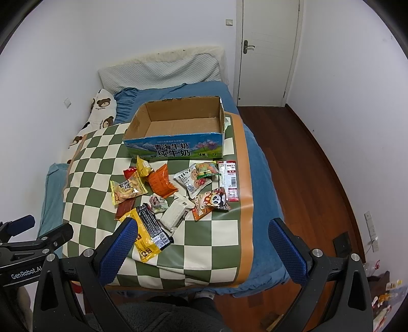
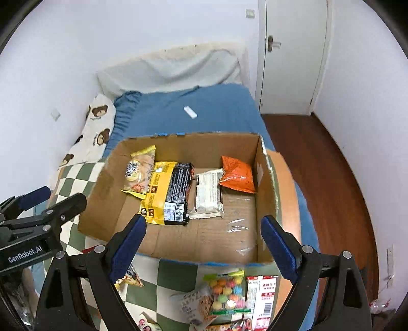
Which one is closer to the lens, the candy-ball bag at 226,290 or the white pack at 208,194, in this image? candy-ball bag
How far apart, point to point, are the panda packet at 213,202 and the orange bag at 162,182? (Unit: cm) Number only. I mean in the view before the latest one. 16.3
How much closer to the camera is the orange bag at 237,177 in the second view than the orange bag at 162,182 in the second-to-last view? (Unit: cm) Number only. 15.6
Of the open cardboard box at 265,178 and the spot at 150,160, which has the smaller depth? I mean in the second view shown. open cardboard box at 265,178
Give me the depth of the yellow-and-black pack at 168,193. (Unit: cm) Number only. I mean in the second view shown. 32.8
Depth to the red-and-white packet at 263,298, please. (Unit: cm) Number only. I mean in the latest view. 20.2
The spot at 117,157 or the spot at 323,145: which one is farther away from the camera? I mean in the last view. spot at 323,145
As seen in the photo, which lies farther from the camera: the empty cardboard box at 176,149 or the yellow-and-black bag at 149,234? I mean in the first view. empty cardboard box
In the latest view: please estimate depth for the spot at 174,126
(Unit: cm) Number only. 107.0
